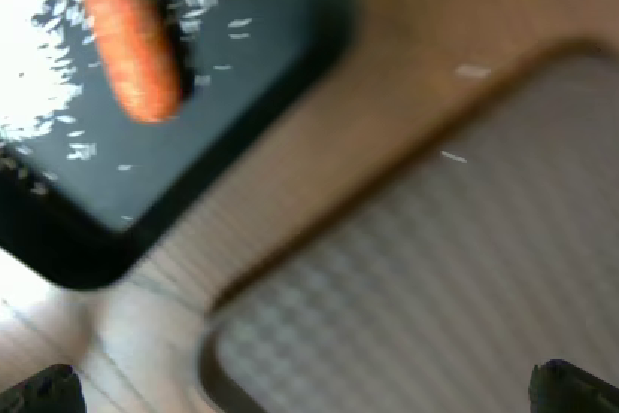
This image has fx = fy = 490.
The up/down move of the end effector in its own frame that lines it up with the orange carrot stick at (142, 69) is 3.8 cm up.
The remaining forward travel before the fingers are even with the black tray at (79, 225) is 15.5 cm.
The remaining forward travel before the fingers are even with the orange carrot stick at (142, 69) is 14.5 cm.
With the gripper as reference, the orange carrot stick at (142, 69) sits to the left.
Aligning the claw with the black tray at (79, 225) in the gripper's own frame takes 11.7 cm left and 4.3 cm down.
